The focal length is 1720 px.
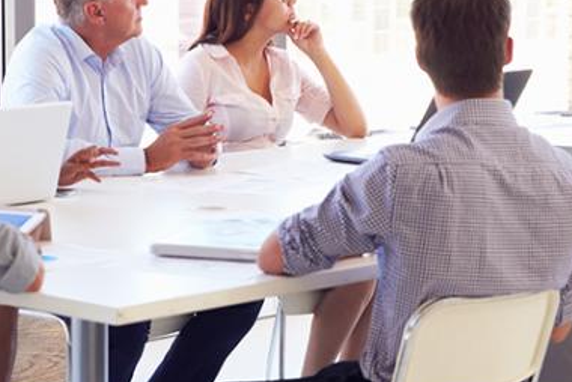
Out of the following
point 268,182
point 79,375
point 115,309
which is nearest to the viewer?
point 115,309

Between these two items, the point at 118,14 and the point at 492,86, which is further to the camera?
the point at 118,14

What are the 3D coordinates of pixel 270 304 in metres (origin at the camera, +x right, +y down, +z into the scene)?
(-0.05, 0.39, 5.92)

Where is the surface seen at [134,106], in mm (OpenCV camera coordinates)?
(-372, -209, 4235)

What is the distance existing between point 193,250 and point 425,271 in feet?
1.47

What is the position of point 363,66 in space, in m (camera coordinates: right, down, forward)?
(0.28, -0.45, 6.33)

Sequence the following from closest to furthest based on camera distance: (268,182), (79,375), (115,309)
(115,309)
(79,375)
(268,182)

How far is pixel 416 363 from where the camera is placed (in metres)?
2.70

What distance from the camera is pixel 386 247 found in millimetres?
2849

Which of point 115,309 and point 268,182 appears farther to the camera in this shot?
point 268,182

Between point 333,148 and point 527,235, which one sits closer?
point 527,235

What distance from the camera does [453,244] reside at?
2789mm

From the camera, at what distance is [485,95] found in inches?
114

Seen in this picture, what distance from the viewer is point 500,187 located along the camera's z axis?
2.82 m

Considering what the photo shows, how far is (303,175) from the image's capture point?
3.97 metres

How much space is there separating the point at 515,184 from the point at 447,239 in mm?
153

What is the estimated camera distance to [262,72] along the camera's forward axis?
4456mm

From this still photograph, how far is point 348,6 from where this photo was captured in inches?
245

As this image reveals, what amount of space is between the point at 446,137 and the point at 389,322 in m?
0.32

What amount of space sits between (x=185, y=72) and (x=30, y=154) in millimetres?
982

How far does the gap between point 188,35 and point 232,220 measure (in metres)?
2.45

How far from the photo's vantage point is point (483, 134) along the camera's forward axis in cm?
286

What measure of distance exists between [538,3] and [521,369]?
4.31 meters
